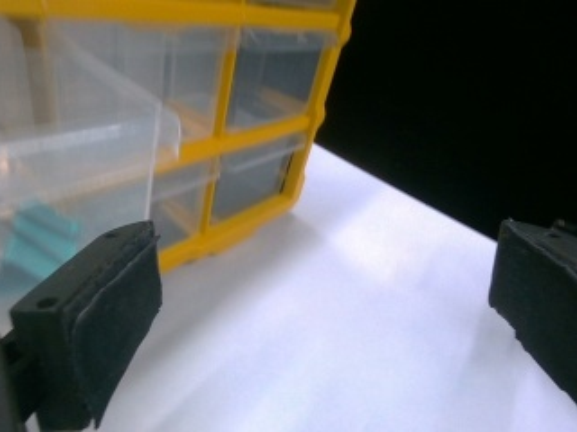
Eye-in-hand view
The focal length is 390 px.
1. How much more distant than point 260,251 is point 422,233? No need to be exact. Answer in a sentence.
Along the optical axis, point 422,233 is offset behind point 260,251 by 4 inches.
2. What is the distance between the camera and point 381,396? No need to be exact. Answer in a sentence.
Point 381,396 sits 12 inches from the camera.
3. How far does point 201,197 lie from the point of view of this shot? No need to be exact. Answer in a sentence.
The distance from the camera to point 201,197 comes out to 13 inches.
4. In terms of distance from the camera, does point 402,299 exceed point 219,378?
yes
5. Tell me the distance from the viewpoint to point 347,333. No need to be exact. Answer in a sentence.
From the lens, point 347,333 is about 13 inches away.
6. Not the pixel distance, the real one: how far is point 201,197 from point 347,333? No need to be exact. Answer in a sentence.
The distance of point 201,197 from point 347,333 is about 7 inches.
